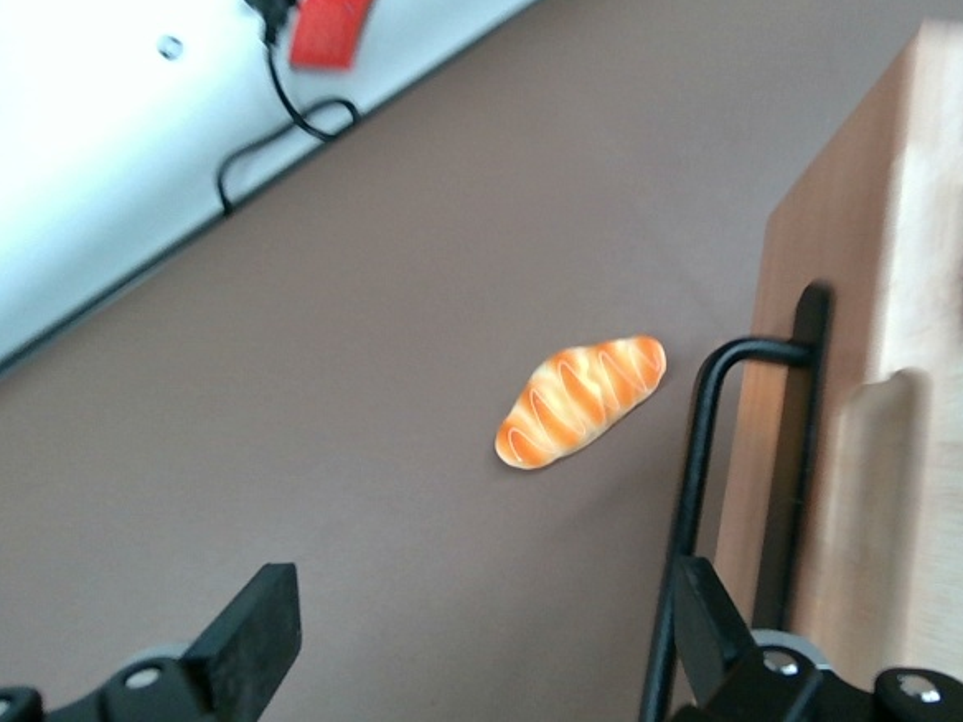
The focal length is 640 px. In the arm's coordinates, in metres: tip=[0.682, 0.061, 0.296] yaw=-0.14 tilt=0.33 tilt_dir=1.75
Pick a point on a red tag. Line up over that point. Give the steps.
Red tag: pixel (338, 7)
Spot straight below the gripper: (555, 469)
Error right in the image ≈ -0.152 m
Error up in the image ≈ 0.338 m
Image right, in the arm's axes = (cos(yaw), sin(yaw)) = (cos(-0.14), sin(-0.14)) = (0.990, -0.140)
Image up, in the arm's axes = (-sin(yaw), cos(yaw)) = (0.140, 0.990)
Move = error right * image right + error up * image up = -0.152 * (0.990, -0.140) + 0.338 * (0.140, 0.990) = (-0.103, 0.356) m
Target = tip + move = (0.682, 0.061) + (-0.103, 0.356) = (0.579, 0.417) m
Length of the move = sqrt((-0.103)^2 + 0.356^2) = 0.371 m
Lined up before moving (within 0.02 m)? 0.371 >= 0.02, so no
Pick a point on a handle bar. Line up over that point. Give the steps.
Handle bar: pixel (691, 459)
Spot straight below the gripper: (555, 469)
Error right in the image ≈ 0.058 m
Error up in the image ≈ 0.018 m
Image right, in the arm's axes = (cos(yaw), sin(yaw)) = (cos(-0.14), sin(-0.14)) = (0.990, -0.140)
Image up, in the arm's axes = (-sin(yaw), cos(yaw)) = (0.140, 0.990)
Move = error right * image right + error up * image up = 0.058 * (0.990, -0.140) + 0.018 * (0.140, 0.990) = (0.060, 0.010) m
Target = tip + move = (0.682, 0.061) + (0.060, 0.010) = (0.742, 0.071) m
Length of the move = sqrt(0.060^2 + 0.010^2) = 0.061 m
Lined up before moving (within 0.02 m)? 0.061 >= 0.02, so no
